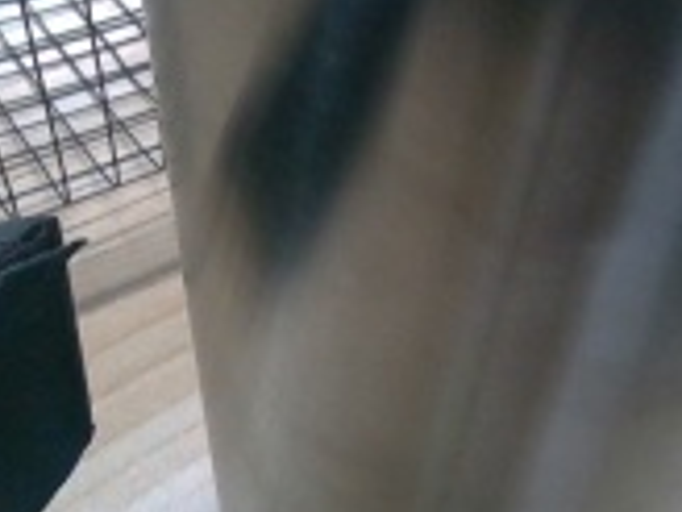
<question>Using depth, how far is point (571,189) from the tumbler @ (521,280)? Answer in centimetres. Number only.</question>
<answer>1.1</answer>
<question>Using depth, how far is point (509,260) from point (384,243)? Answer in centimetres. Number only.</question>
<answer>1.1</answer>
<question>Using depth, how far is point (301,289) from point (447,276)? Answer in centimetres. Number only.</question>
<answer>1.7</answer>
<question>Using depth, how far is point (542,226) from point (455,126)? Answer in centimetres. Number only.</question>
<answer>1.1</answer>
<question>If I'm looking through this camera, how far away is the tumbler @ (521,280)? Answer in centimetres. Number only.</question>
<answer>7.5</answer>
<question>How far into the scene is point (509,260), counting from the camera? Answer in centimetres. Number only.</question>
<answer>7.4</answer>
